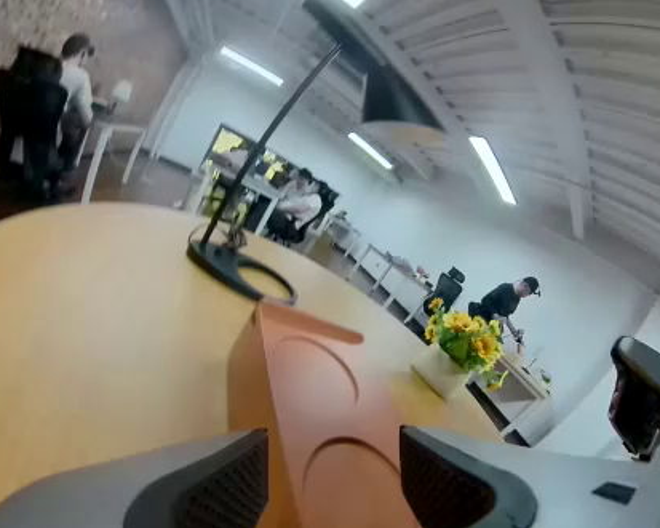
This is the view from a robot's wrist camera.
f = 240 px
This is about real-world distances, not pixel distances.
Question: Based on this photo, what's the distance between the spot at (315, 280) and the spot at (261, 255)?
Answer: 6.1 inches

Question: Check whether the distance from the camera to the spot at (250, 280) exceeds 10 inches.
Answer: yes

Question: Calculate the distance from the box at pixel (310, 396) to the spot at (256, 360).
Answer: 1.8 inches

Question: Let me know the depth of the box at pixel (310, 396).
Answer: 6.2 inches

